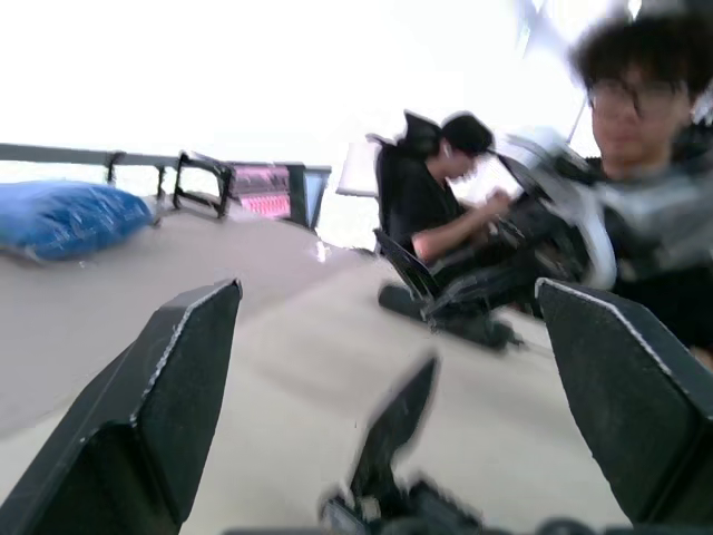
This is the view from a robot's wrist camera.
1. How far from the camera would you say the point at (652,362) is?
6.5 centimeters
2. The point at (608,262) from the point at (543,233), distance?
3.9 centimeters
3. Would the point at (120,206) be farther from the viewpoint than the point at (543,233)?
Yep
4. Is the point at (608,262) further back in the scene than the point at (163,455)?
Yep
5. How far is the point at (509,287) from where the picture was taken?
26.9 centimeters
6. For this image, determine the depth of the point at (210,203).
75.9 centimeters
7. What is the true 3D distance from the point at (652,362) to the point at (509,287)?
20.9 centimeters
